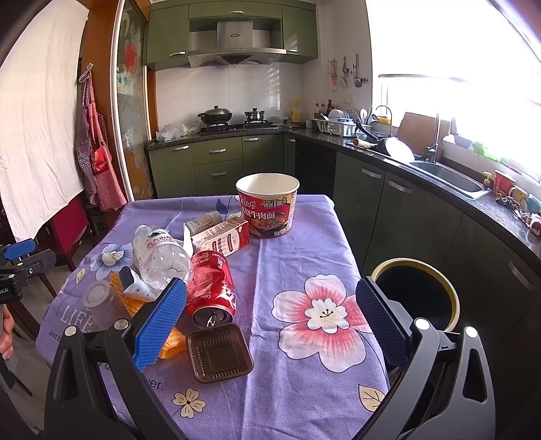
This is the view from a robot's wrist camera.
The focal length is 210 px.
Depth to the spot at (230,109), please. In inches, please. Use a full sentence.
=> The camera sees the spot at (230,109) at a depth of 81.2 in.
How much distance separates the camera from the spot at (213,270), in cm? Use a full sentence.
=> The z-distance from the camera to the spot at (213,270) is 27.3 cm.
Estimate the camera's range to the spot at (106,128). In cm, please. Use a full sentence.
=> The spot at (106,128) has a depth from the camera of 93.6 cm.
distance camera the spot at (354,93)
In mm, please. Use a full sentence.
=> The estimated depth of the spot at (354,93) from the camera is 1493 mm.
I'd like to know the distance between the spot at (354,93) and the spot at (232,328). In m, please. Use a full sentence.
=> The actual distance between the spot at (354,93) and the spot at (232,328) is close to 1.997 m.
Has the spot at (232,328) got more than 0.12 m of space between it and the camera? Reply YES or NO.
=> YES
